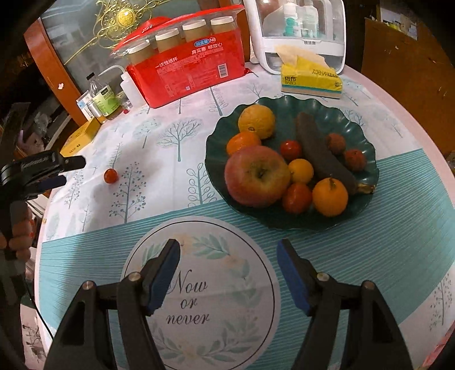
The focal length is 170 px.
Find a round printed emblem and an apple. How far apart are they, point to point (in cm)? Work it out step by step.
Round printed emblem: at (199, 287), depth ≈ 17.0 cm
Apple: at (256, 179), depth ≈ 15.6 cm
Difference in the image plane ≈ 12.9 cm
Depth difference = 17.0 - 15.6 = 1.4 cm
Straight-line distance = √(difference in the image plane² + depth difference²) = √(12.9² + 1.4²) = 13.0 cm
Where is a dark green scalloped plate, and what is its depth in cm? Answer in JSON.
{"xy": [335, 110], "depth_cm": 22.6}
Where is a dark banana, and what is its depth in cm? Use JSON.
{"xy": [321, 154], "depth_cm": 18.2}
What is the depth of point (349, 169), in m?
0.185
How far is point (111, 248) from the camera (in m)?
0.217
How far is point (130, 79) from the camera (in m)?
0.370
